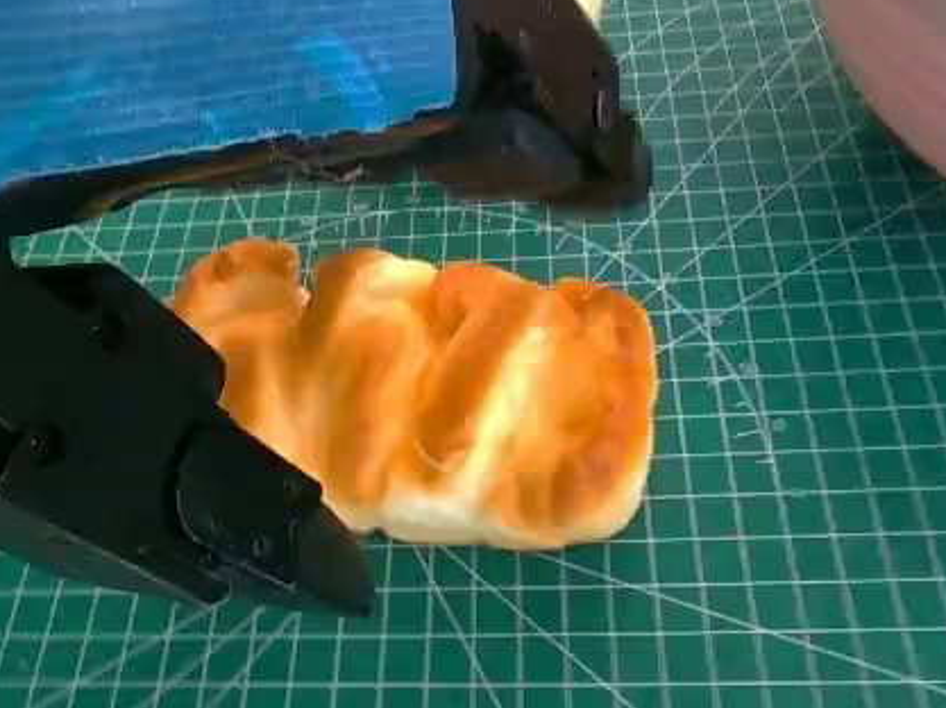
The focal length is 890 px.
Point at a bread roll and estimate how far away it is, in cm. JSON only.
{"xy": [461, 402], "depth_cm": 17.2}
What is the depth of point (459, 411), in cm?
17.1
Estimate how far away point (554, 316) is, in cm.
18.1
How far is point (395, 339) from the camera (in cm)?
17.9
